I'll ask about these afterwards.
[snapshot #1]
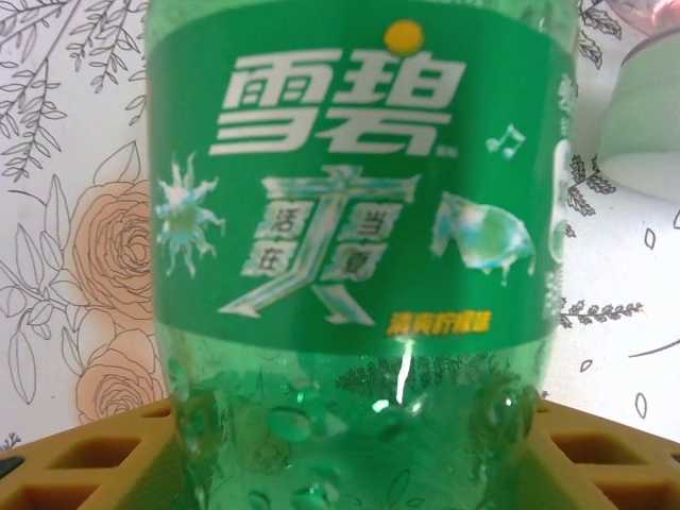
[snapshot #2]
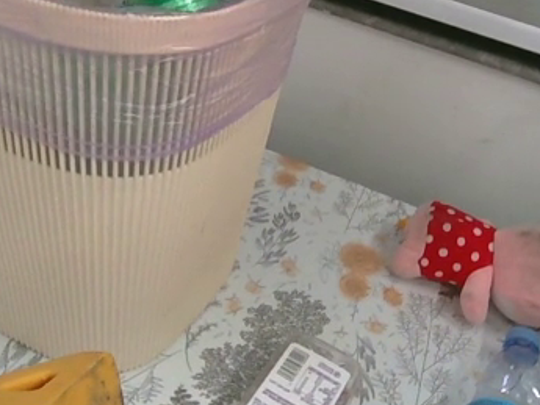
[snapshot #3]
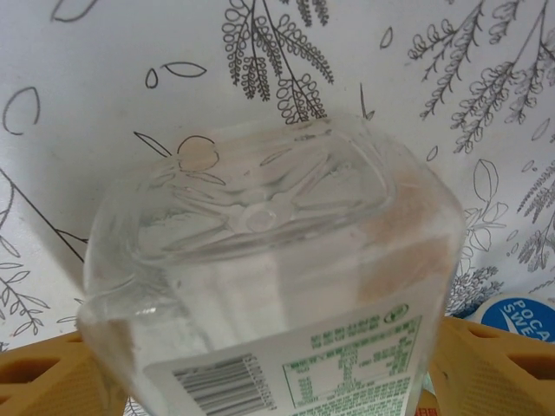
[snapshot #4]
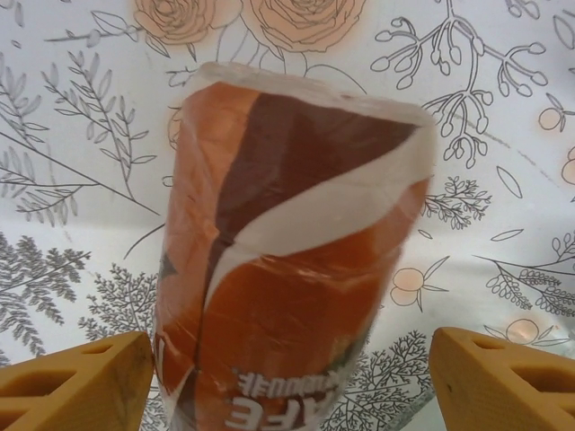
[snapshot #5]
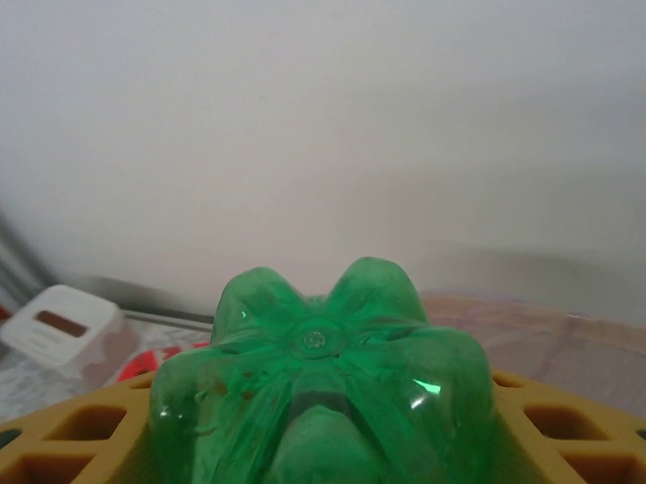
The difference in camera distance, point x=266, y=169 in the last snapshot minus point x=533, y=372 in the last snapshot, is 6.6 inches.
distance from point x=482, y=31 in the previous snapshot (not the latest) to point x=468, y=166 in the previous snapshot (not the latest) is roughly 1.7 inches
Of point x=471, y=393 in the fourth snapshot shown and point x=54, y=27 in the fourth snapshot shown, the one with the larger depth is point x=54, y=27 in the fourth snapshot shown.
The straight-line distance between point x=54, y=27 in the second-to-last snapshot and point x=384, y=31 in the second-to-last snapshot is 4.3 inches.
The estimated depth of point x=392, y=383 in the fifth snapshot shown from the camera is 2.4 inches.
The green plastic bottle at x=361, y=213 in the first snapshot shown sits 2.1 inches from the camera.
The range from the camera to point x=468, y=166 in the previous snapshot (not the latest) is 4.7 inches.
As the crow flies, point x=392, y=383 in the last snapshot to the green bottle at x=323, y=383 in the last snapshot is 0.4 inches.
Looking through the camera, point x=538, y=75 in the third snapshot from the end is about 3.6 inches away.
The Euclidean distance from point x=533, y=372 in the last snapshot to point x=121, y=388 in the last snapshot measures 12.5 inches.
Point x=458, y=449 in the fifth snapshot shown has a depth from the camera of 2.4 inches.
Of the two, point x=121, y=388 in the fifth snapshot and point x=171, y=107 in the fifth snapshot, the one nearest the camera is point x=121, y=388 in the fifth snapshot.
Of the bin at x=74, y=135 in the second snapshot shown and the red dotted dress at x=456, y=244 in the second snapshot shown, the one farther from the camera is the red dotted dress.
